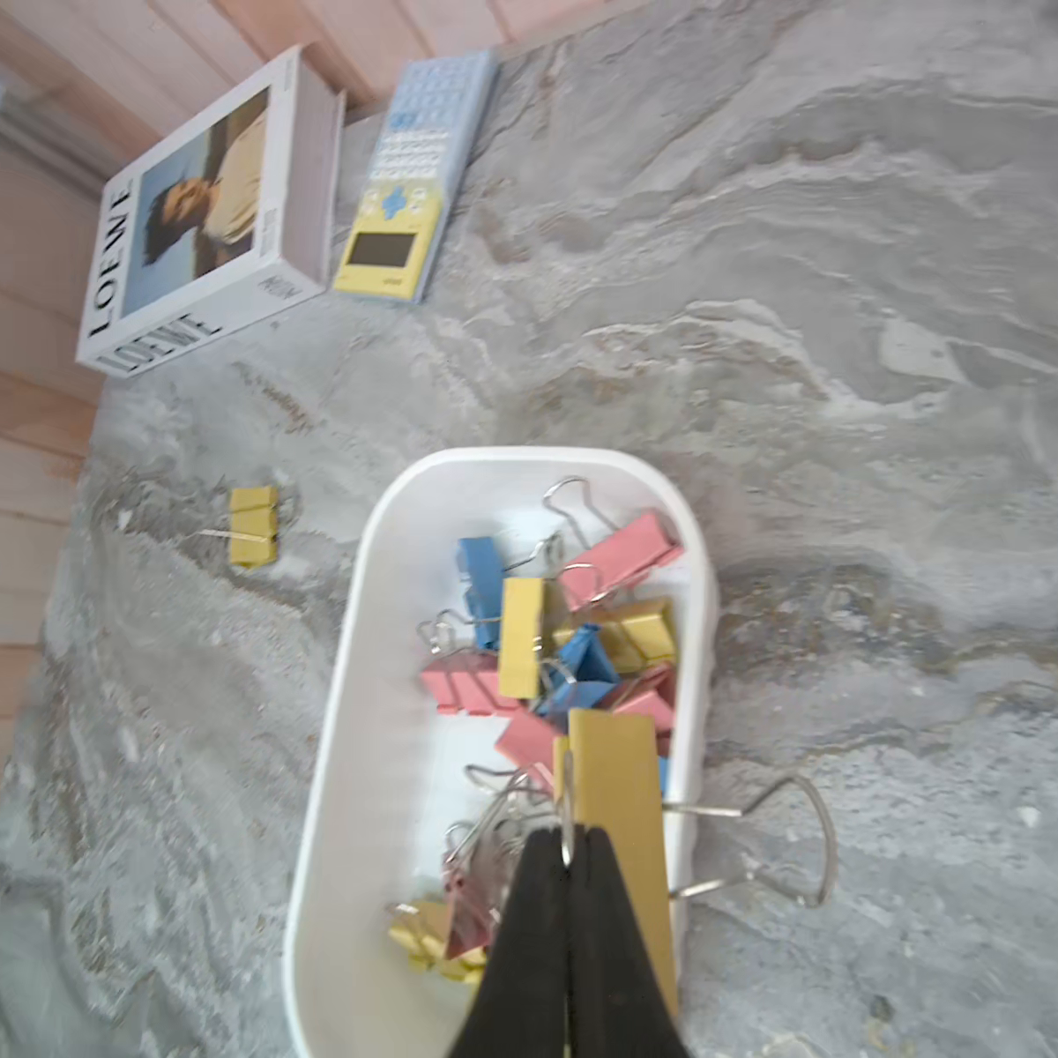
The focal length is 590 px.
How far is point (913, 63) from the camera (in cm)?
26.9
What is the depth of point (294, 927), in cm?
24.1
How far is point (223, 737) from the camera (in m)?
0.402
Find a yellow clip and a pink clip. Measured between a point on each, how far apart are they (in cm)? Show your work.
Yellow clip: pixel (637, 637), depth ≈ 25.3 cm
Pink clip: pixel (620, 560), depth ≈ 25.8 cm
Gap in the image plane ≈ 3.1 cm
Depth gap = 25.8 − 25.3 = 0.5 cm
Distance = √(gap in the image plane² + depth gap²) = √(3.1² + 0.5²) = 3.1 cm
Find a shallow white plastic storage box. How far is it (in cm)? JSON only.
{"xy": [391, 791], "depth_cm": 28.2}
